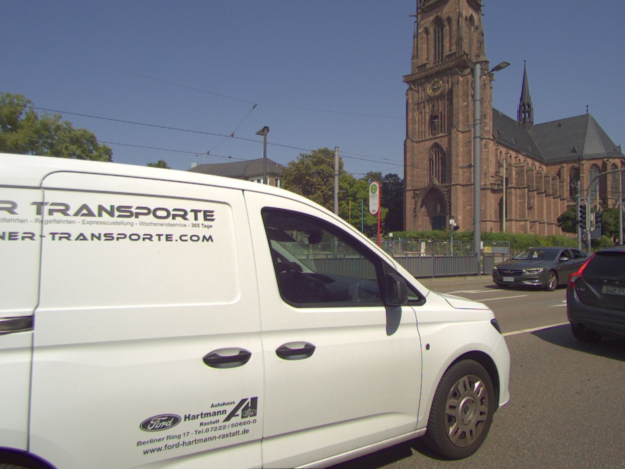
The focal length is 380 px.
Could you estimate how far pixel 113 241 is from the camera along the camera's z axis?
5.14 feet

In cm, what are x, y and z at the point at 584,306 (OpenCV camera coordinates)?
(371, 95, 543)

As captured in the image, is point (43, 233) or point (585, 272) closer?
point (43, 233)

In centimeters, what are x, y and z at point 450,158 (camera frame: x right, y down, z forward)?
(2391, -1273, 6792)

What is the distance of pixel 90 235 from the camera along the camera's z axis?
1.52 meters

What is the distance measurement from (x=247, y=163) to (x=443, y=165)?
242ft

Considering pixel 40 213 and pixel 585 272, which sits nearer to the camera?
pixel 40 213

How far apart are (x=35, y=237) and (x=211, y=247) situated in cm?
69

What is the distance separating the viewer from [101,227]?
157 cm

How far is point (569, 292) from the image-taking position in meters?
5.64

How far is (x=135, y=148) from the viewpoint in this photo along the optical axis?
5.63 feet

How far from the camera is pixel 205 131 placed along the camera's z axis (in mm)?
1933

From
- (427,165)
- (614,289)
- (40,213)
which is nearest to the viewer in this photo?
(40,213)

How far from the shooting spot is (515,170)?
72.1 m

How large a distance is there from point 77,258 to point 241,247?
73 centimetres

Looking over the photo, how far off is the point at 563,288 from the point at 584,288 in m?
0.25

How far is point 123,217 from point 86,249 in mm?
206

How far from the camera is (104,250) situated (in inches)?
60.1

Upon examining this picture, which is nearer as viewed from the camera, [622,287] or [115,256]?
[115,256]

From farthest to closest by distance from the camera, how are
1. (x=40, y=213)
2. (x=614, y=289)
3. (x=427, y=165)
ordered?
1. (x=427, y=165)
2. (x=614, y=289)
3. (x=40, y=213)

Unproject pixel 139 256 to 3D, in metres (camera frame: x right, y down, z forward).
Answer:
(-0.73, 0.09, 1.58)

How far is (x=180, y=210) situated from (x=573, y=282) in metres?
5.88

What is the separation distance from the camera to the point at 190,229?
5.72ft
